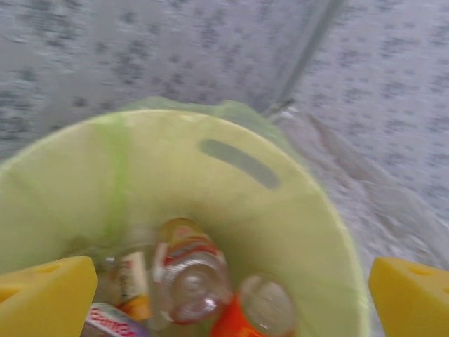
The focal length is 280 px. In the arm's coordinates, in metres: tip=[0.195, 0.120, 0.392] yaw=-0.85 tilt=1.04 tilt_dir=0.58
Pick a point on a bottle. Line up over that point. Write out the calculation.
Bottle: pixel (191, 280)
Spot straight below the gripper: (185, 317)
Offset right in the picture ~ 0.002 m
Offset up in the picture ~ 0.028 m
Picture right, in the arm's axes = (cos(yaw), sin(yaw)) = (cos(-0.85), sin(-0.85)) = (0.660, -0.751)
Picture up, in the arm's axes = (-sin(yaw), cos(yaw)) = (0.751, 0.660)
Move = offset right * picture right + offset up * picture up = 0.002 * (0.660, -0.751) + 0.028 * (0.751, 0.660) = (0.022, 0.017) m
Goal = tip + move = (0.195, 0.120) + (0.022, 0.017) = (0.217, 0.137) m
Length of the move = sqrt(0.022**2 + 0.017**2) = 0.028 m
Lined up before the move (within 0.02 m)? 0.028 >= 0.02, so no
